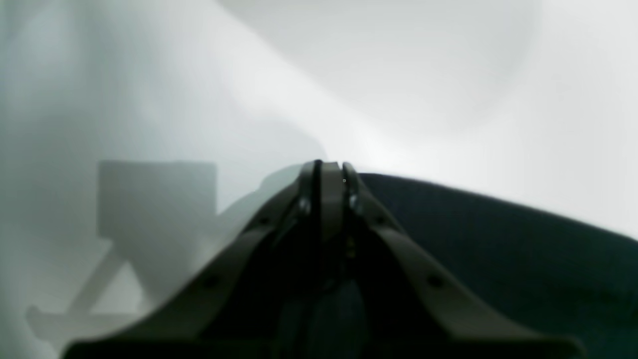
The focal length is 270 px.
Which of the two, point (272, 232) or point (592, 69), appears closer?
point (272, 232)

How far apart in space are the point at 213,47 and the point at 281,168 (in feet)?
0.20

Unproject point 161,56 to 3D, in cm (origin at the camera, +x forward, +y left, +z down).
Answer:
(12.0, 7.3, -5.6)

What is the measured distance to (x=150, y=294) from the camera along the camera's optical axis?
12.2cm

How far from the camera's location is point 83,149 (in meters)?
0.12

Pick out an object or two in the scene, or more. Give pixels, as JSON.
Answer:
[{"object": "black cloth", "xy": [498, 249]}]

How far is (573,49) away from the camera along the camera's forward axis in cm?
12.6

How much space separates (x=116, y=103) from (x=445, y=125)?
0.15 metres

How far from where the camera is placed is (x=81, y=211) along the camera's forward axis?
12.0cm

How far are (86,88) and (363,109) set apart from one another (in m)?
0.12

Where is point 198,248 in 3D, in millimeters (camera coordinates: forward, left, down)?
(123, 57, 30)

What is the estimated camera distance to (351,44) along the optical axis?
12.3 cm

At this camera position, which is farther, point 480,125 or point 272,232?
point 480,125

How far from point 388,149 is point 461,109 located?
39mm

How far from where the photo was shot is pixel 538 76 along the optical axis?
0.413 feet

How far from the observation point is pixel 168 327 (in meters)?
0.05

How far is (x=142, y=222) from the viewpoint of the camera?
0.398 feet
